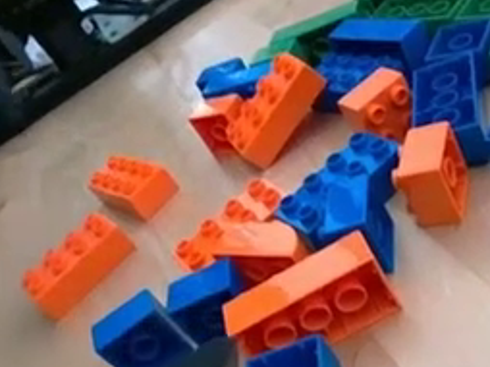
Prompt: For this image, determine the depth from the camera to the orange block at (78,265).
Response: Maybe 36.7 cm.

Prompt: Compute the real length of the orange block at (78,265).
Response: It's about 6.4 cm long.

